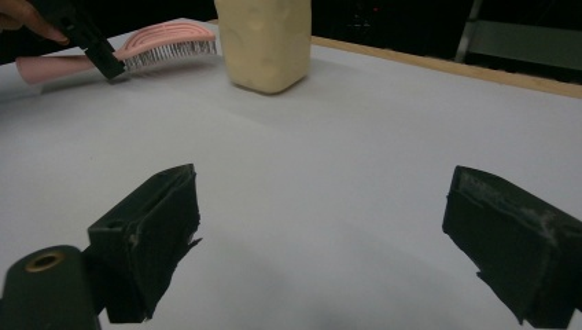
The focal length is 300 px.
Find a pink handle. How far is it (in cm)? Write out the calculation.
Position in the image: (41, 69)
Edges: (53, 56), (57, 78)
Size in the image = sqrt((57 - 53)**2 + (78 - 56)**2) = 22 px
Physical size ~ 2.5 cm
Depth = focal length * physical size / size in the image = 300 * 2.5 / 22 = 34.1 cm
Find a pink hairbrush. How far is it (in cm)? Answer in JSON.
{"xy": [179, 39], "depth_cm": 37.5}
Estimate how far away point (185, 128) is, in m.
0.291
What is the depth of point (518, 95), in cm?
32.2
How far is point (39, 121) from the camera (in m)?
0.311
